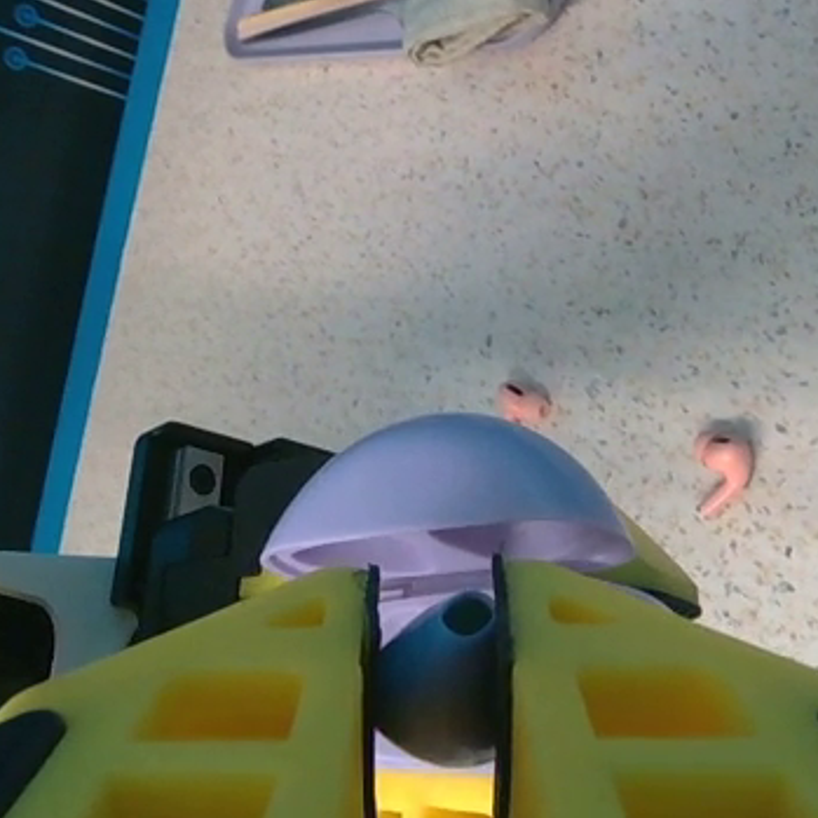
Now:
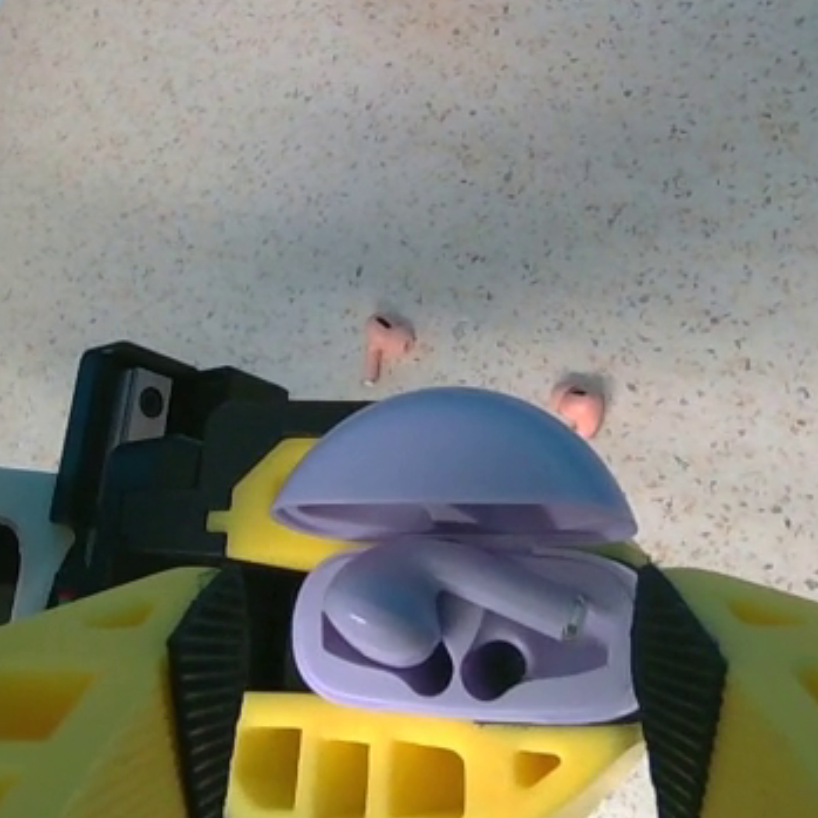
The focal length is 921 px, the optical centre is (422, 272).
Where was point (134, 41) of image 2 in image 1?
[265, 150]
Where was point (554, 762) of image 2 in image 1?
out of view
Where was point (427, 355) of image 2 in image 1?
[565, 418]
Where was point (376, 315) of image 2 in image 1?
[507, 383]
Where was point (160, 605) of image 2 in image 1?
on the gripper
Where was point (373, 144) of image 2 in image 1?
[488, 211]
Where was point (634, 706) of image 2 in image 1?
moved
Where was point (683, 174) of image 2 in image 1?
[805, 190]
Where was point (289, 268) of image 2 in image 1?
[423, 347]
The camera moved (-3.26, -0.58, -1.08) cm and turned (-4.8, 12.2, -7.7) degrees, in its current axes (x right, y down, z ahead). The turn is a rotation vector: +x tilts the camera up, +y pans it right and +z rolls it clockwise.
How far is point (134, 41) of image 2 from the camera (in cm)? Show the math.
In image 1: (265, 150)
Lens distortion: small
With the camera's turn undone = (265, 150) rotated by (4.8, -12.2, 7.7) degrees = (74, 25)
Shift in x = 74 − 134 = -60 px
Pixels from centre = 74 − 422 = -348 px
Depth = (focal length × move right − pixels from centre × move ahead) ÷ shift = (921 × (-3.26) − (-348) × (-1.08)) ÷ (-60) = (-3002.46 − 375.84) ÷ (-60) = -3378.3 ÷ (-60) = 56.3 cm
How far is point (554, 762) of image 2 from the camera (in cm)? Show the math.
In image 1: out of view, so can't triangulate
Depth by eye ≈ 12.2 cm
